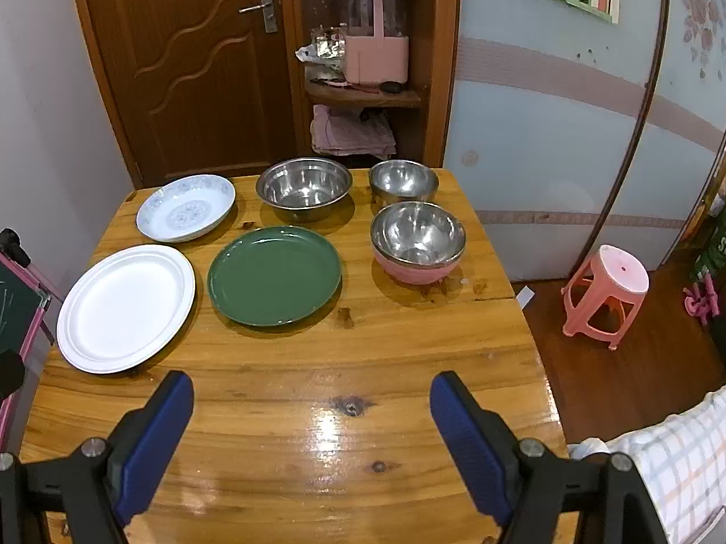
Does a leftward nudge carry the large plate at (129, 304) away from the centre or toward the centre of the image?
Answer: Away from the centre
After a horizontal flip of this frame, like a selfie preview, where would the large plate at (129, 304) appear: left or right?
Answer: Right
